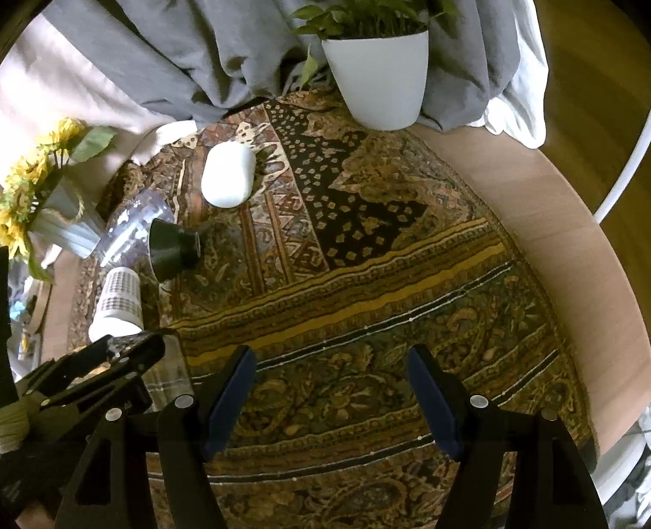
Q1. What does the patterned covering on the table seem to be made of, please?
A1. It seems to be made of woven fabric.

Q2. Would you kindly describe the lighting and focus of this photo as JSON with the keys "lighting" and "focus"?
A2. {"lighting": "bright enough to see the scene clearly", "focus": "mostly sharp"}

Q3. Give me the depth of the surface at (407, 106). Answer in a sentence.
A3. The image puts the surface at (407, 106) at a depth of 31.2 centimeters.

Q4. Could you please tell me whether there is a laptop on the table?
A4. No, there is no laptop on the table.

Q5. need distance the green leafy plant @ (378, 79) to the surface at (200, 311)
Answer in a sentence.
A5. The vector from the green leafy plant @ (378, 79) to the surface at (200, 311) has a length of 34.4 centimeters.

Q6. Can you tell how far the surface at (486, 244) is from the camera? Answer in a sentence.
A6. In this image, the depth of the surface at (486, 244) is roughly 22.9 centimeters.

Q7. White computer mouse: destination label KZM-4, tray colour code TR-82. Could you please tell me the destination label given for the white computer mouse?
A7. The destination label for the white computer mouse is KZM-4.

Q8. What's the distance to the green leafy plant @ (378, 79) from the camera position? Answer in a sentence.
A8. The distance between the camera and the green leafy plant @ (378, 79) comes out to 26.7 centimeters.

